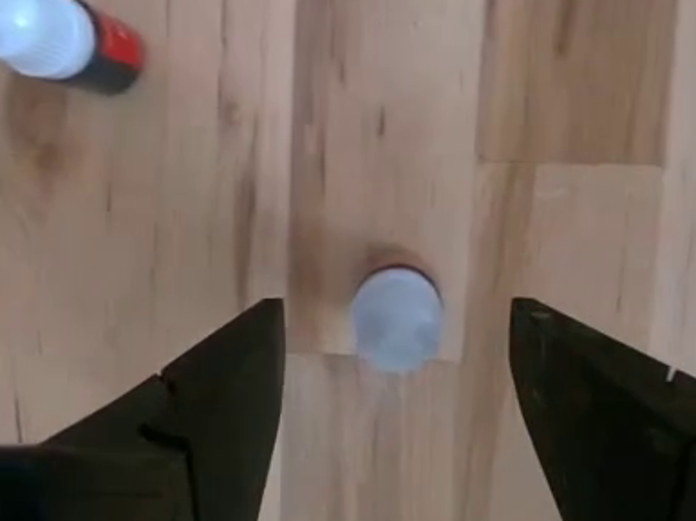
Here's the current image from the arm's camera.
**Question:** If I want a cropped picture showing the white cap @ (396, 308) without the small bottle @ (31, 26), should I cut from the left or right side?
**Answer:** left

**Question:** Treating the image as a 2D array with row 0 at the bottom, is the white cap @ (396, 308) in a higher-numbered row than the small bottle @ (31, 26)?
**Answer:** no

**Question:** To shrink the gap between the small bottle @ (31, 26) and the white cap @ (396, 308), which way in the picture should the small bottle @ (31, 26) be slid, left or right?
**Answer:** right

